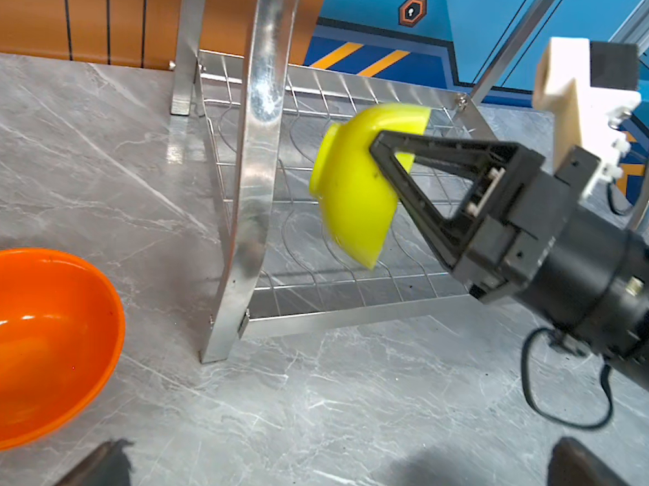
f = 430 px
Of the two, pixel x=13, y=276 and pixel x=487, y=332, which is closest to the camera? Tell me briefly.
Between pixel x=13, y=276 and pixel x=487, y=332, the one that comes first in depth is pixel x=13, y=276.
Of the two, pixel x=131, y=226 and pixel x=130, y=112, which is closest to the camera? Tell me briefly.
Between pixel x=131, y=226 and pixel x=130, y=112, the one that comes first in depth is pixel x=131, y=226.
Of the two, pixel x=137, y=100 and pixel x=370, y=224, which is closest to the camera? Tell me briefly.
Between pixel x=137, y=100 and pixel x=370, y=224, the one that comes first in depth is pixel x=370, y=224.
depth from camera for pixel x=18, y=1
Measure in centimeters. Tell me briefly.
From the lens, pixel x=18, y=1 is about 42.8 cm away.
